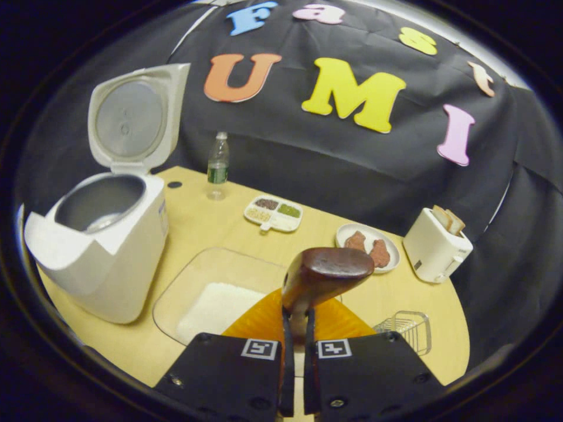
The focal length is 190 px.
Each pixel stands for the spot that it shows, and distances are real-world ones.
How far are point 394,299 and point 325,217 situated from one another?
0.37 m

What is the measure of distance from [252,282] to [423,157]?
30.64 inches

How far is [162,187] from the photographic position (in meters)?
0.28

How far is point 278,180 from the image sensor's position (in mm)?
759

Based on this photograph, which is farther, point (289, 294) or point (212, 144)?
point (212, 144)

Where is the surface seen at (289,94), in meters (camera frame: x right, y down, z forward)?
(0.022, -0.511, 0.595)

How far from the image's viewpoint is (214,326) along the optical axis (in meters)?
0.22

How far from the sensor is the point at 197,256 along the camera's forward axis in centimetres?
35.3

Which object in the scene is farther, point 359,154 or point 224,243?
point 359,154

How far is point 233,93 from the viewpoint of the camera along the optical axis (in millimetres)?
615

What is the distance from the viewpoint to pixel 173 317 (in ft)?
0.70

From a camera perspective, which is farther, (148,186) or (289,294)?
(148,186)

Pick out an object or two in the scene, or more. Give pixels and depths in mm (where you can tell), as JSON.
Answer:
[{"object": "wire holder", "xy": [406, 329]}, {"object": "cooker", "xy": [104, 240]}, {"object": "water bottle", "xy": [217, 160]}, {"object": "wooden table", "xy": [198, 225], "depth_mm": 445}, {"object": "dark wooden spoon", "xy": [327, 271], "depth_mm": 64}, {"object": "small divided dish", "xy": [272, 213], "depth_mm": 554}]

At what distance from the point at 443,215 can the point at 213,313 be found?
0.62 m

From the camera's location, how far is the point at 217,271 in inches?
12.98

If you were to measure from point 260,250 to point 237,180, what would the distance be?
47.7 cm

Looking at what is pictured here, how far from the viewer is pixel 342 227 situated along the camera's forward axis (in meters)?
0.53

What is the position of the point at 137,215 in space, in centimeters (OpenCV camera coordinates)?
(-20.0, 0.6, 20.3)
